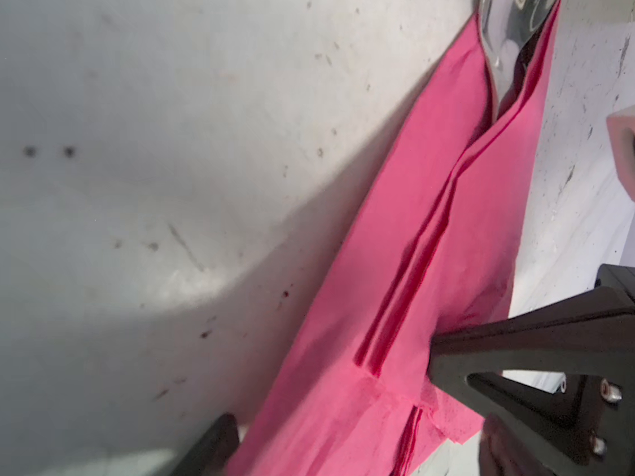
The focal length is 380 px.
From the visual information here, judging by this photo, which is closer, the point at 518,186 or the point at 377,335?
the point at 377,335

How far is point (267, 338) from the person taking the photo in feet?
0.33

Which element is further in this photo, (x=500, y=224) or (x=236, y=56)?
(x=500, y=224)

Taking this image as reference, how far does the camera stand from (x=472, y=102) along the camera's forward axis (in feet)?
0.40

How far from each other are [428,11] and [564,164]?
18.3 cm

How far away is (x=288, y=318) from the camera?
0.10m

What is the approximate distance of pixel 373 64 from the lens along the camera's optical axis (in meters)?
0.09

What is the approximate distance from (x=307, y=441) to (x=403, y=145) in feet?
0.28

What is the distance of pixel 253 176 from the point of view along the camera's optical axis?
3.31 inches

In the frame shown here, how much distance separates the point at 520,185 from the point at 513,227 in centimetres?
1.8

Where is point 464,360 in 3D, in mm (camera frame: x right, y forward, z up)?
(59, 147, -45)

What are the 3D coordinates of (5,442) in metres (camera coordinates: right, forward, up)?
(-0.051, 0.071, -0.031)

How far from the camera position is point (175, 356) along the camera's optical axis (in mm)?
86

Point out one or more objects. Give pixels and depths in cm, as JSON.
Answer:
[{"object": "paper napkin", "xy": [416, 239], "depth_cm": 12.2}]

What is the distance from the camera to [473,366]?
0.479ft

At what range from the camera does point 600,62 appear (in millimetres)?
224

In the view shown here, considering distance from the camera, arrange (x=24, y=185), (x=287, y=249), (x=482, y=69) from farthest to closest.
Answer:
1. (x=482, y=69)
2. (x=287, y=249)
3. (x=24, y=185)

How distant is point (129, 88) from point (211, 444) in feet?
0.23
